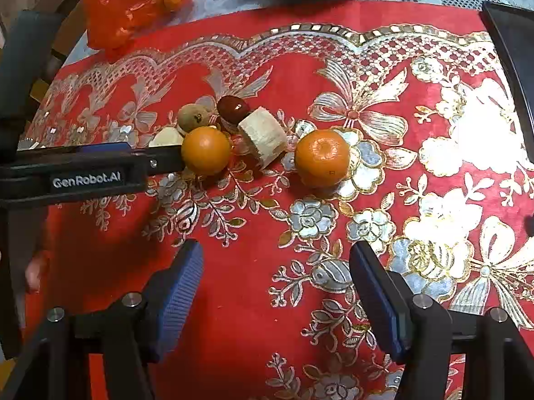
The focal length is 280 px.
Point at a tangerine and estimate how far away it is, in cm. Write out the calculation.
Position in the image: (321, 152)
Endpoints: (322, 129), (322, 187)
Size in pixels = 187 - 129 = 58 px
True size ≈ 3.3 cm
Distance = focal length · true size / size in pixels = 280 · 3.3 / 58 = 15.9 cm
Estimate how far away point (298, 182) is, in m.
0.177
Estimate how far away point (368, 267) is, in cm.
9.4
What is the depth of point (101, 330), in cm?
6.1
